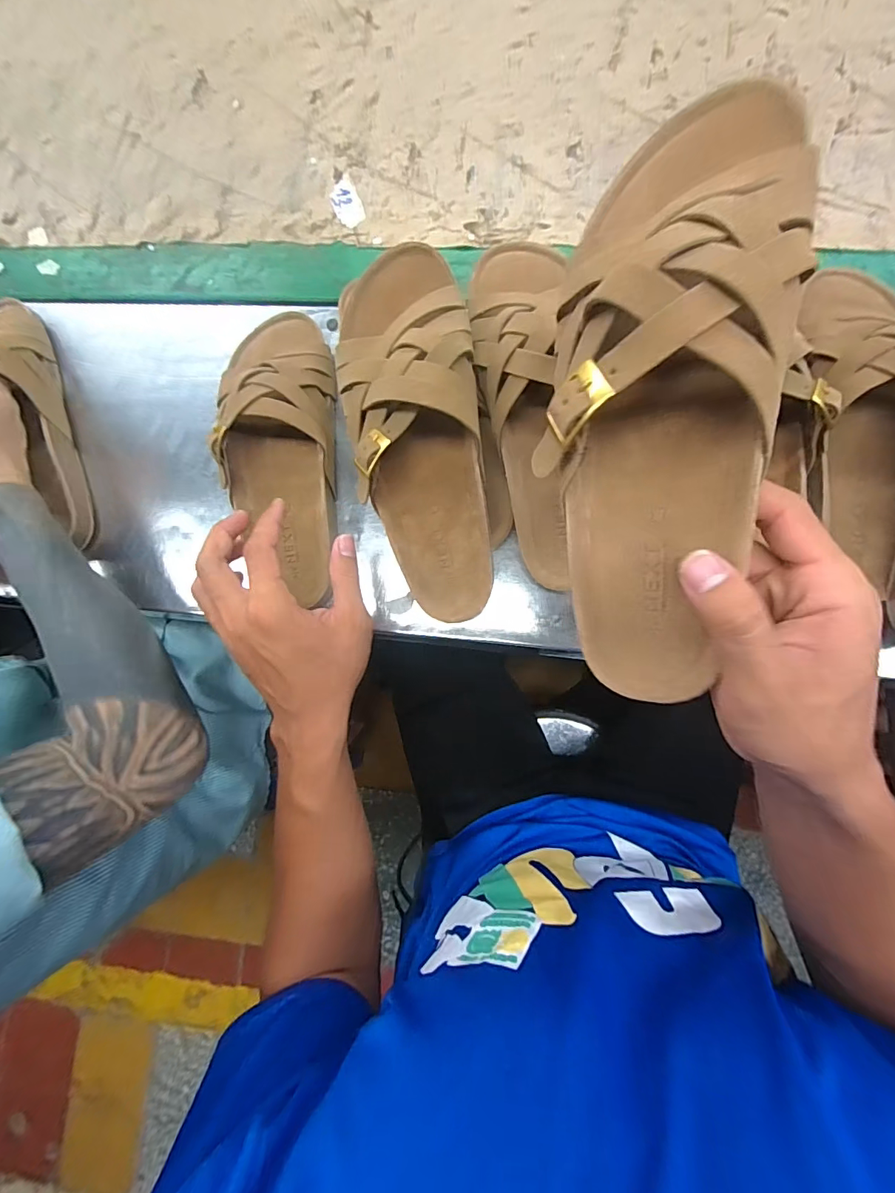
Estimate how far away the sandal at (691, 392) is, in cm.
20.5
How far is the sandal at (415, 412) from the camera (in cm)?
32.9
